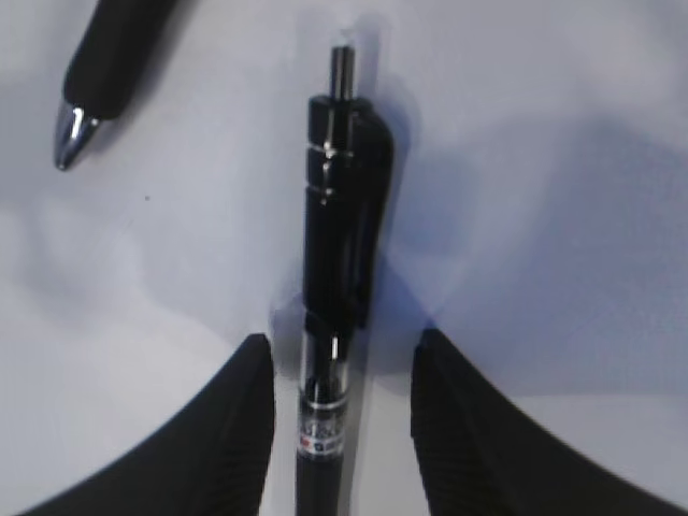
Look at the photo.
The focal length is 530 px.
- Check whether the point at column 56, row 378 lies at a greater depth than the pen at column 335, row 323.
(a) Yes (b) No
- (a)
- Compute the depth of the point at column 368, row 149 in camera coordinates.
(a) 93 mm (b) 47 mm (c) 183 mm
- (a)
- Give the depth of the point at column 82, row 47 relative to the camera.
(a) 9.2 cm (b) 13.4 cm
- (a)
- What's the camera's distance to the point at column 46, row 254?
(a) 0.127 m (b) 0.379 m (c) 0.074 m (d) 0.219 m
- (a)
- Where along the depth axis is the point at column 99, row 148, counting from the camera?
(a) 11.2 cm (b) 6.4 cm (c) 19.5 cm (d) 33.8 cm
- (a)
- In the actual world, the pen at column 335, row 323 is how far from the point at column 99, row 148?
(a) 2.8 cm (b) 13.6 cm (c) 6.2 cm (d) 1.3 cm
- (c)
